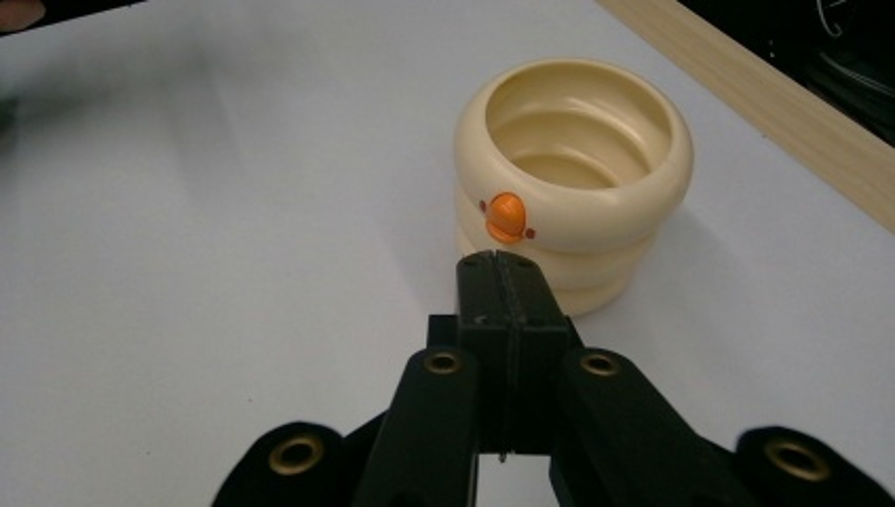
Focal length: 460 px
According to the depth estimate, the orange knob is 17.9 cm from the camera.
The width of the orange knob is 1.6 cm.
